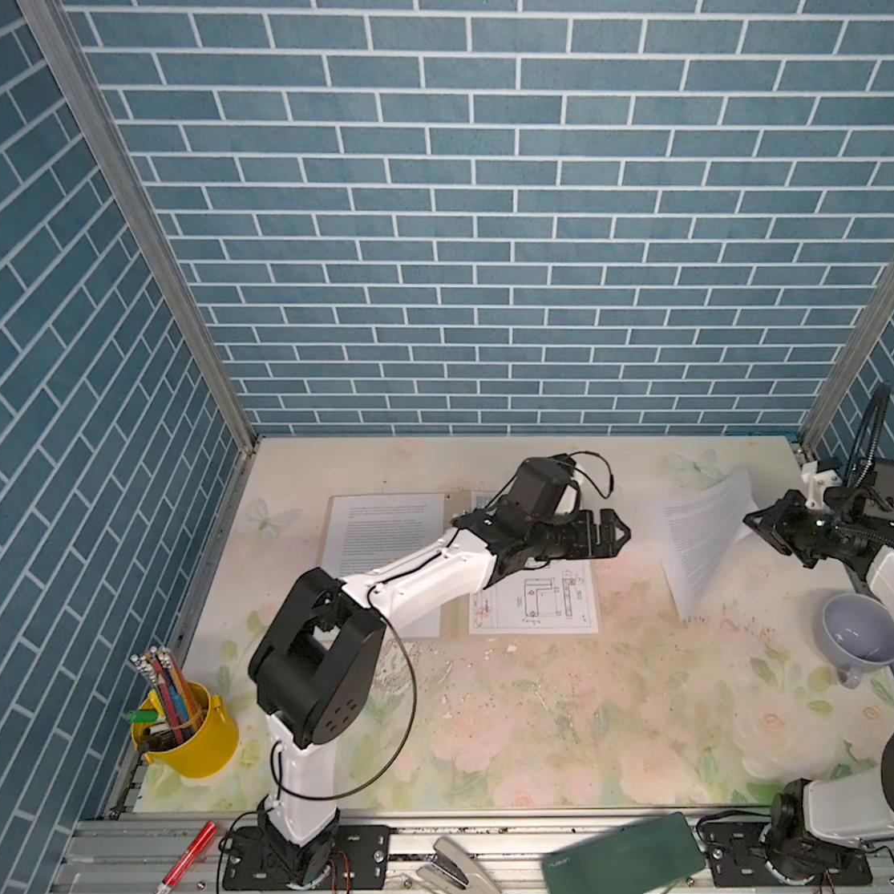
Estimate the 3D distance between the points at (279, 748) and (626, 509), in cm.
76.0
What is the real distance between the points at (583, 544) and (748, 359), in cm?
59.4
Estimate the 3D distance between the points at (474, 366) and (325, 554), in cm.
44.8
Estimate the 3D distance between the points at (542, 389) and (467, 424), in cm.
18.3
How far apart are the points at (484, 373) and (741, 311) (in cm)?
48.3
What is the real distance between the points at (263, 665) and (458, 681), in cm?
43.3
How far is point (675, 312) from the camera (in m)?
1.053
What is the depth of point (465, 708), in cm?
88.2
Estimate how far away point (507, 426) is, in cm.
127.5
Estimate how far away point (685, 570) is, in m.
1.029
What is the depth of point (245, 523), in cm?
110.2
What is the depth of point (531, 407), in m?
1.229
